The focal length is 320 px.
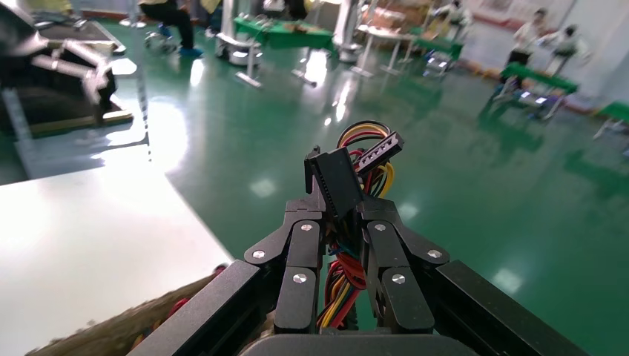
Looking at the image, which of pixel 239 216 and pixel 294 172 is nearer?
pixel 239 216

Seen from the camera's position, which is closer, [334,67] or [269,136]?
[269,136]

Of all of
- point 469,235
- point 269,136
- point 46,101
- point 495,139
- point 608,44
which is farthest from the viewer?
point 608,44

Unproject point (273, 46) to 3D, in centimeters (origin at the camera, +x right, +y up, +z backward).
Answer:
(-45.5, 142.1, -338.4)

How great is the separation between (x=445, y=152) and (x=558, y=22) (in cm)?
400.7

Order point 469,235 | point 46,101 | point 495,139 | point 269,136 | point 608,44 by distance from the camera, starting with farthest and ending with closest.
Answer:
point 608,44 > point 495,139 > point 269,136 > point 469,235 > point 46,101

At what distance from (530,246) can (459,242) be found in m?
0.53

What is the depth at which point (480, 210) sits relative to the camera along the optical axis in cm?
242.8

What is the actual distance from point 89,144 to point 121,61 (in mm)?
454

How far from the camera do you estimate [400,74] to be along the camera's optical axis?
17.369 feet

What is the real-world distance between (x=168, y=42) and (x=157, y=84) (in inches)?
40.87

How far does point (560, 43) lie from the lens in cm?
511.0

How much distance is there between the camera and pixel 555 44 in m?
5.16

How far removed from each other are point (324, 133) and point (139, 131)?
62.98 inches

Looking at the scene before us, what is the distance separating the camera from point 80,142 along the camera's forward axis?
1.49 metres

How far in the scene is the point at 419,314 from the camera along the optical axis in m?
0.08

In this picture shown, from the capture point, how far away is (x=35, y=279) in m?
0.64

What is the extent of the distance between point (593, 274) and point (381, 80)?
11.678ft

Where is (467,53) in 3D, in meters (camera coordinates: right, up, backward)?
(2.919, 2.476, -6.213)

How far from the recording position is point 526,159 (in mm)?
3368

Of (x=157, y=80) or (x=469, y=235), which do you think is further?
(x=157, y=80)

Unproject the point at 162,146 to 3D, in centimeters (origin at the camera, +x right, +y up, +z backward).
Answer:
(-110.2, 25.3, -230.9)

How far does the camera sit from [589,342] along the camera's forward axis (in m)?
1.61
